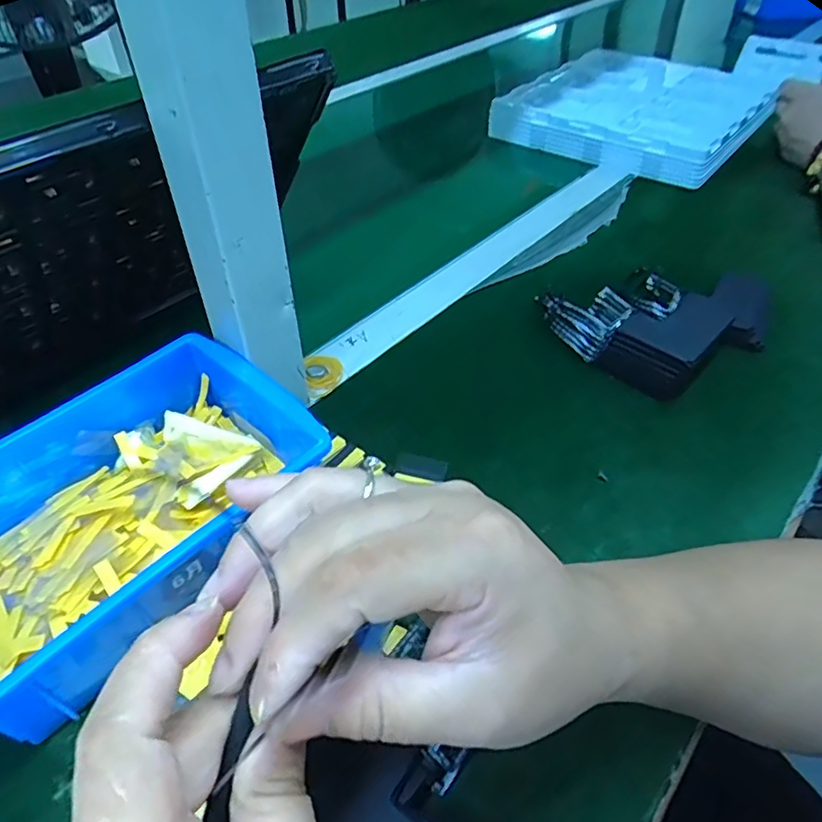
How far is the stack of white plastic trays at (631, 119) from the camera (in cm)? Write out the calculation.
Edge pixels: (488, 133), (774, 87)
Actual size ≈ 38.4 cm
Apparent size = sqrt((774 - 488)^2 + (133 - 87)^2) = 290 px
Focal length ≈ 580 px
Distance from the camera = focal length * actual size / apparent size = 580 * 38.4 / 290 = 76.8 cm
